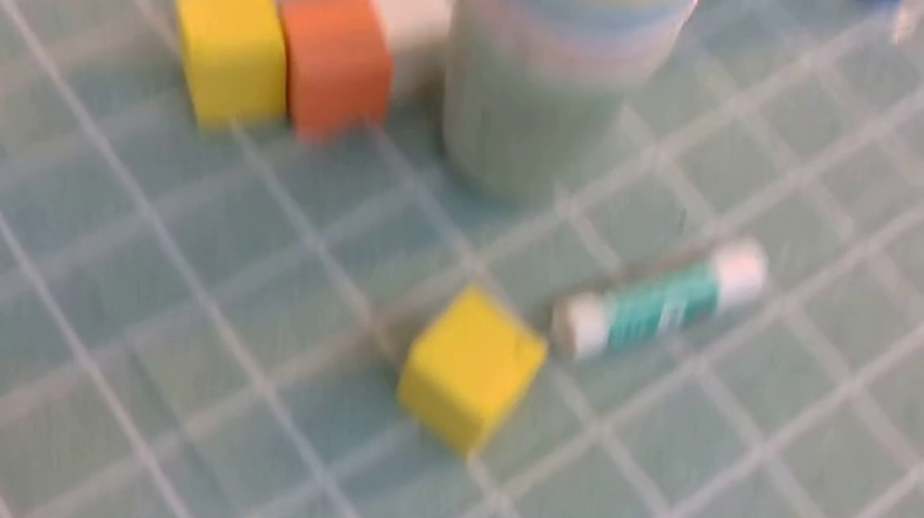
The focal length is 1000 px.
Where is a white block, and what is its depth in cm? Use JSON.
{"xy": [414, 5], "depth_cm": 40.2}
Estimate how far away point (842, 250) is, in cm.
42.5
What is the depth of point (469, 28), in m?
0.34
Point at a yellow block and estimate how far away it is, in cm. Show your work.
Location: (477, 358)
Edges: (425, 422), (512, 316)
Size in pixels = sqrt((512 - 425)**2 + (422 - 316)**2) = 137 px
Actual size ~ 4.9 cm
Distance from the camera = focal length * actual size / size in pixels = 1000 * 4.9 / 137 = 35.8 cm
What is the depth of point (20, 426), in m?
0.35
